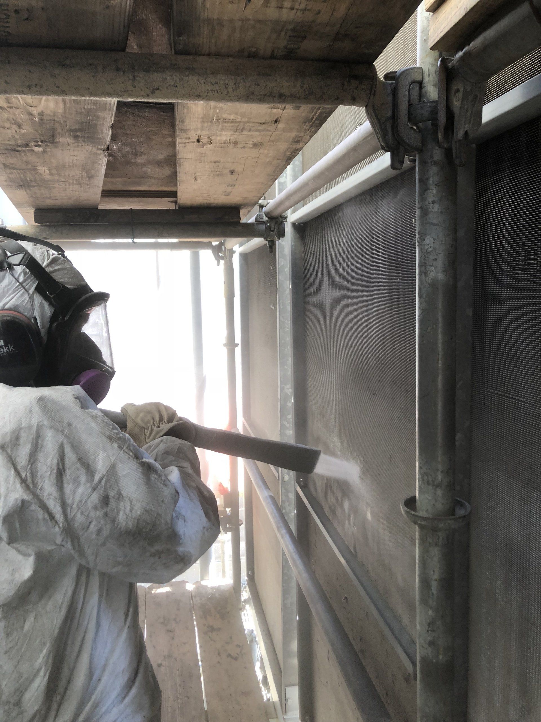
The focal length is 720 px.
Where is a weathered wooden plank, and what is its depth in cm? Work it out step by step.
Pixel: (138, 216)
Edges: (34, 216), (239, 214)
Size in the image = sqrt((239 - 34)**2 + (216 - 214)**2) = 205 px
Physical size ~ 56.1 cm
Depth = focal length * physical size / size in the image = 720 * 56.1 / 205 = 197.0 cm
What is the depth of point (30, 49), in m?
1.013
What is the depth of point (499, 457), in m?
1.098
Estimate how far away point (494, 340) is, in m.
1.098
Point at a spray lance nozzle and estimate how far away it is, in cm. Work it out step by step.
Pixel: (238, 443)
Edges: (102, 411), (316, 463)
Size in the image = sqrt((316 - 102)**2 + (463 - 411)**2) = 220 px
Physical size ~ 46.2 cm
Depth = focal length * physical size / size in the image = 720 * 46.2 / 220 = 151.2 cm
